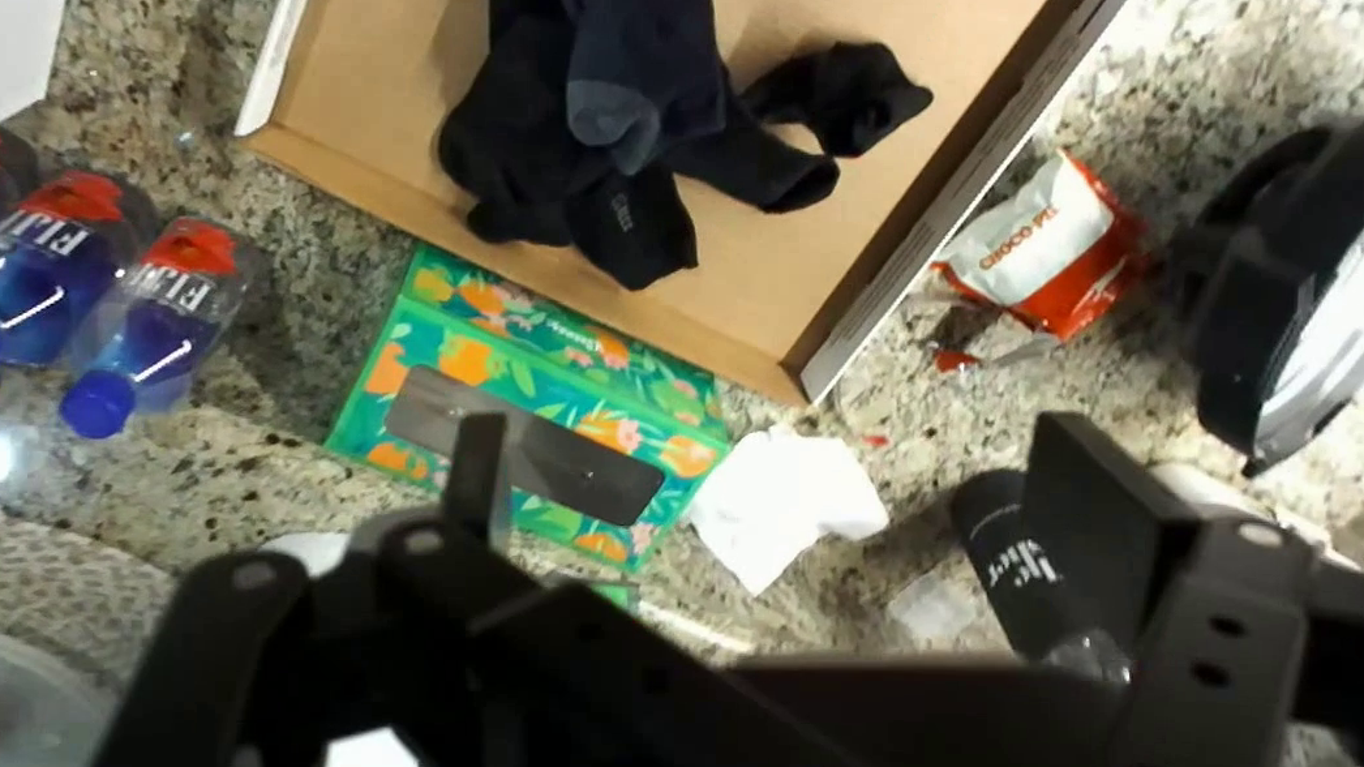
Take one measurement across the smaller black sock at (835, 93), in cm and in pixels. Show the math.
Real size ≈ 6.5 cm
Opposite edges: (807, 54), (873, 145)
Size in the image = √((873 − 807)² + (145 − 54)²) = 112 px
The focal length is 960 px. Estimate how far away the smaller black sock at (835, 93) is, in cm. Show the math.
Depth = focal length × real size / size in the image = 960 × 6.5 / 112 = 55.7 cm
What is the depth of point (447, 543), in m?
0.116
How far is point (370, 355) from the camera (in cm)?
56.0
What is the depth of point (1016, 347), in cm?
66.1
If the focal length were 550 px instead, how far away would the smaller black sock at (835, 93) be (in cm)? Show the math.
Depth = focal length × real size / size in the image = 550 × 6.5 / 112 = 31.9 cm
